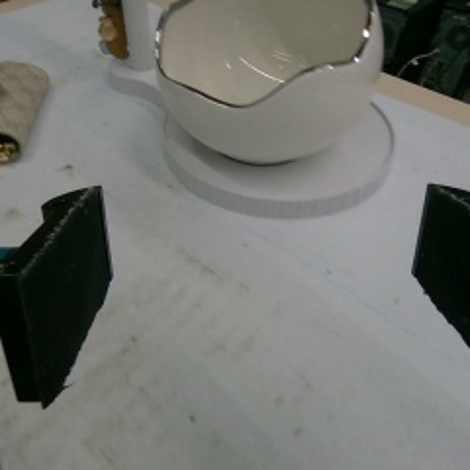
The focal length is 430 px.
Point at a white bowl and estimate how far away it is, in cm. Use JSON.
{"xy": [271, 63], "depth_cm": 30.2}
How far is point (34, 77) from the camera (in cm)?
34.2
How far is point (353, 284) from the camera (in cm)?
22.8
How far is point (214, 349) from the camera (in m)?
0.202
